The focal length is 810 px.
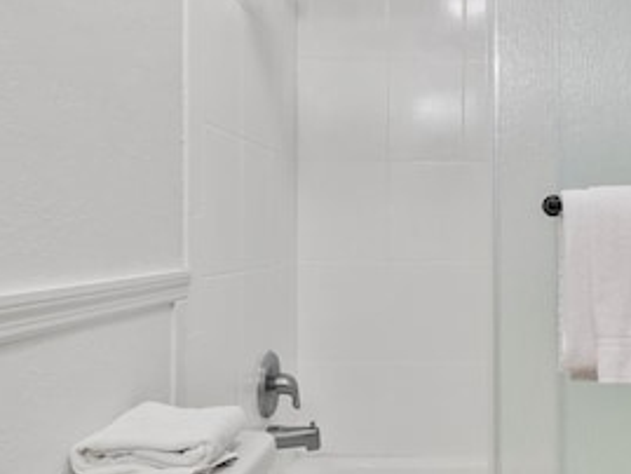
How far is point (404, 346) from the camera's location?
2421mm

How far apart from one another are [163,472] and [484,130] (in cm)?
160

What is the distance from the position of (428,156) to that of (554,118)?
902mm

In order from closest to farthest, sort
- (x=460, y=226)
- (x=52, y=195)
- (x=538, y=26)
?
(x=52, y=195) → (x=538, y=26) → (x=460, y=226)

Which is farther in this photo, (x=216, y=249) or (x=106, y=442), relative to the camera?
(x=216, y=249)

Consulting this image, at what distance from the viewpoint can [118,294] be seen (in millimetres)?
1220

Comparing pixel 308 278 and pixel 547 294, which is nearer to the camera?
pixel 547 294

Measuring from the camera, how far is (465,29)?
239 centimetres

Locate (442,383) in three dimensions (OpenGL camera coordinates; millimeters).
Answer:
(381, -441, -2395)

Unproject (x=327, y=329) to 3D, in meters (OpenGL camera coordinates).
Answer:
(0.04, -0.28, -2.46)

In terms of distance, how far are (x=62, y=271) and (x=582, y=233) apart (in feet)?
2.89

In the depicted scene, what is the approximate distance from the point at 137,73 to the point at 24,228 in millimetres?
397

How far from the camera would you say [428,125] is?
2.42 metres

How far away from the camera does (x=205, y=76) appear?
1614 mm

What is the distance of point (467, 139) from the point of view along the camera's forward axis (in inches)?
94.2

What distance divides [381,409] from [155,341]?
46.3 inches

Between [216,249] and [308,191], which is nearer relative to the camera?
[216,249]

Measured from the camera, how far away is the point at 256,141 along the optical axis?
2.01m

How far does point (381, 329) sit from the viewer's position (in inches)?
96.0

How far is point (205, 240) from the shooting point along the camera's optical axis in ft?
5.30

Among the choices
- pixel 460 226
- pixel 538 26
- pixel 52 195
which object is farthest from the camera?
pixel 460 226

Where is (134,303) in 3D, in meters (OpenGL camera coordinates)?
(-0.26, -0.10, -1.28)

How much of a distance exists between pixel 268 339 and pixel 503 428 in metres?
0.73
